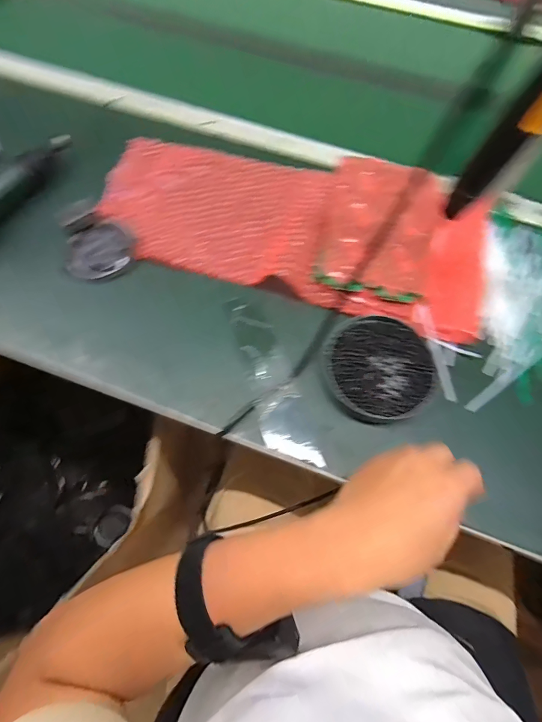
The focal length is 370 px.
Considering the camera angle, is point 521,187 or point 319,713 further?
point 521,187

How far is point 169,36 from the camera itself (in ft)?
2.163

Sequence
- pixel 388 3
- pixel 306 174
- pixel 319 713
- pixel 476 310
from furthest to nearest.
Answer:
1. pixel 388 3
2. pixel 306 174
3. pixel 476 310
4. pixel 319 713

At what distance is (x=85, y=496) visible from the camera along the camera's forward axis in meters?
0.864

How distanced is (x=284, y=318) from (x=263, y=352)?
1.94 inches

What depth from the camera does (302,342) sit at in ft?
1.339

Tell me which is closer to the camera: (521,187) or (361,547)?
(361,547)

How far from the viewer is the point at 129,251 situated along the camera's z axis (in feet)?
1.448

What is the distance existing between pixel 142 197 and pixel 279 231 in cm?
18.6

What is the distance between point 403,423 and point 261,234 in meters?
0.274

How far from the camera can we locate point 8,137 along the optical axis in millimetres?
582

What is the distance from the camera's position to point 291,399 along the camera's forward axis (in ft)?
1.243

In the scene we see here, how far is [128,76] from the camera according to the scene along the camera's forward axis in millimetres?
676

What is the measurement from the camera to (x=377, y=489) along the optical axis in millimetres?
263

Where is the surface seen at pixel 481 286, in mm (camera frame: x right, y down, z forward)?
(243, -87, 427)

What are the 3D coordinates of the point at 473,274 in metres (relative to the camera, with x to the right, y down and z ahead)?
(0.238, -0.101, 0.432)

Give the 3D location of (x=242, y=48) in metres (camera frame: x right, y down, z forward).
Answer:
(-0.052, -0.565, 0.668)

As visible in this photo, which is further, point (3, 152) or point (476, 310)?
point (3, 152)

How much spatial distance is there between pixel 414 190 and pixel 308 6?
664 mm

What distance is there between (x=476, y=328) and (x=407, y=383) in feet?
0.356

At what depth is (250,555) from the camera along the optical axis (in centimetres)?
25.5

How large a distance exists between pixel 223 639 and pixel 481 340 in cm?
37.0

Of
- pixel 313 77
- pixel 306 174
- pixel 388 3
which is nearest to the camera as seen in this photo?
pixel 306 174
